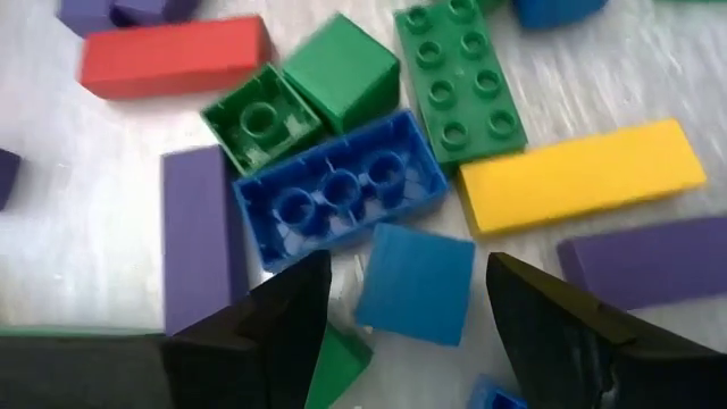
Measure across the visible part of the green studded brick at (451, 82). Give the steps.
Physical size ≈ 3.2 cm
Endpoints: (414, 96), (500, 66)
Size in the image = √((500 - 414)² + (96 - 66)²) = 91 px
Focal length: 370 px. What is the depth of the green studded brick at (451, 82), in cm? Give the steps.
Depth = focal length · physical size / size in the image = 370 · 3.2 / 91 = 13.0 cm
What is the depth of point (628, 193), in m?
0.116
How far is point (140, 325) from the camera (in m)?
0.134
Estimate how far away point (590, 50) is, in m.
0.146
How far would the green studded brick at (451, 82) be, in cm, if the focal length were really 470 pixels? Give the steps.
Depth = focal length · physical size / size in the image = 470 · 3.2 / 91 = 16.5 cm
